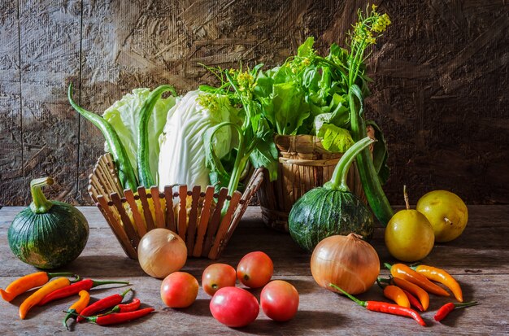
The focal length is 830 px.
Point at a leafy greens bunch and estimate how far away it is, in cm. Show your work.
Location: (310, 106)
Opposite edges: (219, 125), (368, 94)
Apparent size = sqrt((368 - 219)^2 + (125 - 94)^2) = 152 px
Real size: about 22.7 cm
Distance = focal length * real size / apparent size = 830 * 22.7 / 152 = 124.0 cm
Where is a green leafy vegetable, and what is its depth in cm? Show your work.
Location: (244, 129)
Opposite edges: (237, 186), (241, 69)
Apparent size = sqrt((241 - 237)^2 + (186 - 69)^2) = 117 px
Real size: about 17.3 cm
Distance = focal length * real size / apparent size = 830 * 17.3 / 117 = 122.7 cm
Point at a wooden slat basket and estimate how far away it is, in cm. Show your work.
Location: (169, 210)
Opposite edges: (93, 198), (239, 220)
Apparent size = sqrt((239 - 93)^2 + (220 - 198)^2) = 148 px
Real size: about 20.4 cm
Distance = focal length * real size / apparent size = 830 * 20.4 / 148 = 114.4 cm
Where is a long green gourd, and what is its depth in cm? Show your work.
Location: (367, 160)
Opposite edges: (350, 89), (384, 225)
Apparent size = sqrt((384 - 350)^2 + (225 - 89)^2) = 140 px
Real size: about 21.0 cm
Distance = focal length * real size / apparent size = 830 * 21.0 / 140 = 124.5 cm
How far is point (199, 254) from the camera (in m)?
1.157
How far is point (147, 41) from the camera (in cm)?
141.2
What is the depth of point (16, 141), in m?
1.445
